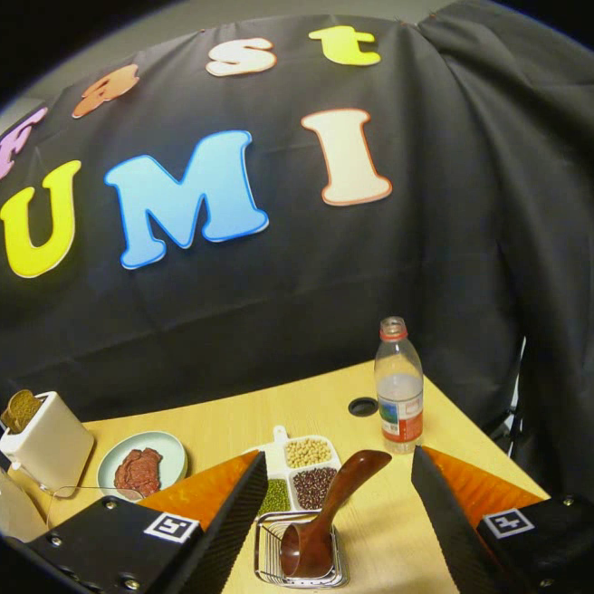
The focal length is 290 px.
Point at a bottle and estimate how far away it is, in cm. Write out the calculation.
Location: (397, 360)
Endpoints: (376, 385), (422, 385)
Apparent span = 422 - 376 = 46 px
Real span ≈ 5.4 cm
Distance from the camera = focal length · real span / apparent span = 290 · 5.4 / 46 = 34.0 cm
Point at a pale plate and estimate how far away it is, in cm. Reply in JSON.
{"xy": [156, 440], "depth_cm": 43.8}
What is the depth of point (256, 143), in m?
0.506
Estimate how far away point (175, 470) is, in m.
0.371
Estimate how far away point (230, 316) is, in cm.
61.4
